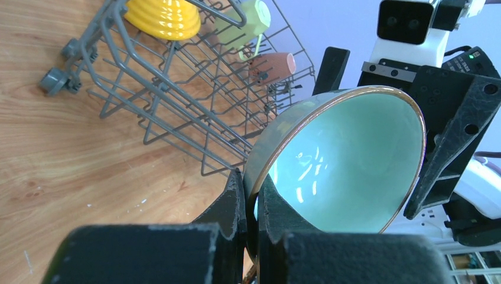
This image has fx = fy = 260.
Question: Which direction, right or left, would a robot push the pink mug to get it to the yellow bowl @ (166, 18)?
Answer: Left

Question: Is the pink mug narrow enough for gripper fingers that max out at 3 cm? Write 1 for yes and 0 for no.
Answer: 0

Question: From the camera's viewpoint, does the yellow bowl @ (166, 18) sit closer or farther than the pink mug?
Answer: Closer

